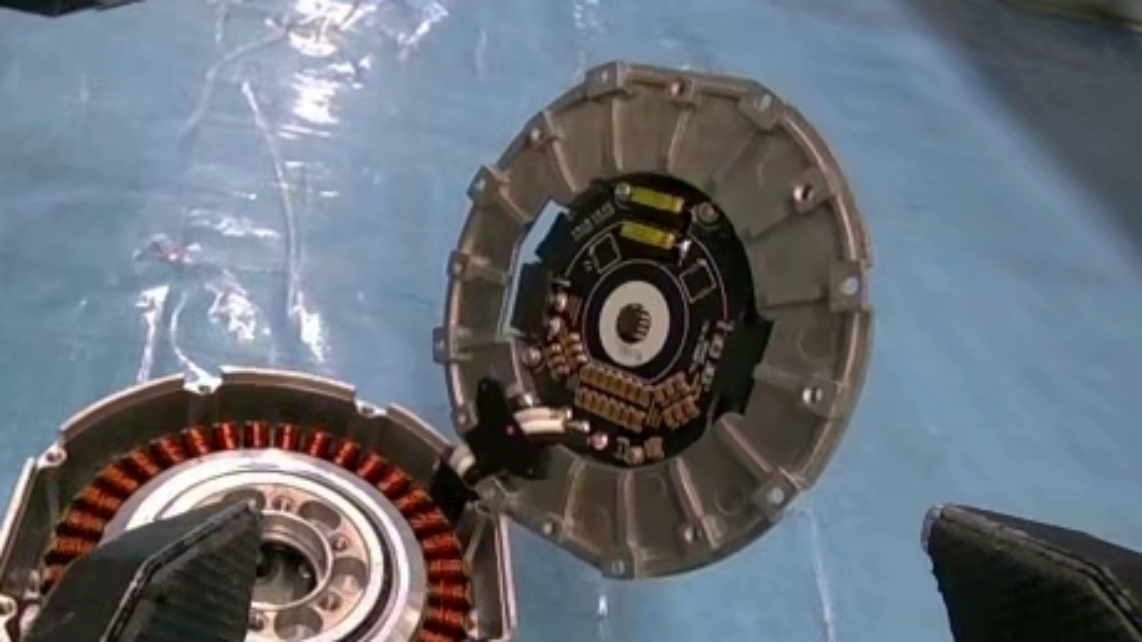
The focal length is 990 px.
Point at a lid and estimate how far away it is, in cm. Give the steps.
Pixel: (653, 342)
Opposite edges: (608, 572), (704, 76)
Span in the image = sqrt((704 - 608)^2 + (572 - 76)^2) = 505 px
Actual span: about 8.8 cm
Distance = focal length * actual span / span in the image = 990 * 8.8 / 505 = 17.3 cm
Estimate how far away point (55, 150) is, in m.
0.309
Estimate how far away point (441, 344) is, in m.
0.209
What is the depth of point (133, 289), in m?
0.273
